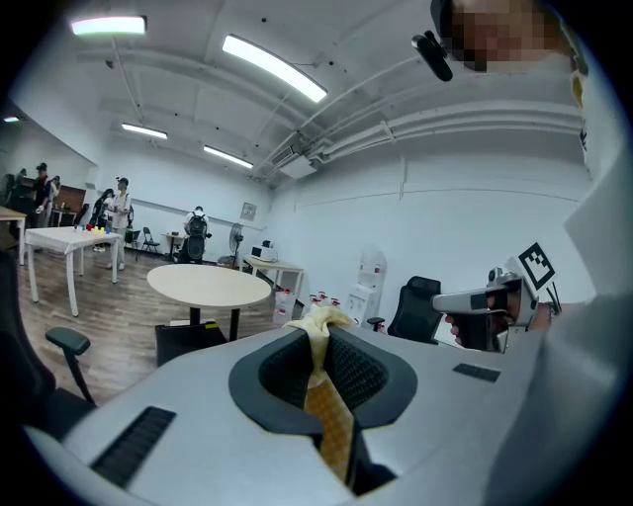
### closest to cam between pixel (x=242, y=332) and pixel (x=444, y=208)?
pixel (x=444, y=208)

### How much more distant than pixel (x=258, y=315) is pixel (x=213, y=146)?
3.9 ft

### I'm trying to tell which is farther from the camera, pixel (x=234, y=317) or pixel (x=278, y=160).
pixel (x=278, y=160)

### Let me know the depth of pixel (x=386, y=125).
5.1 ft

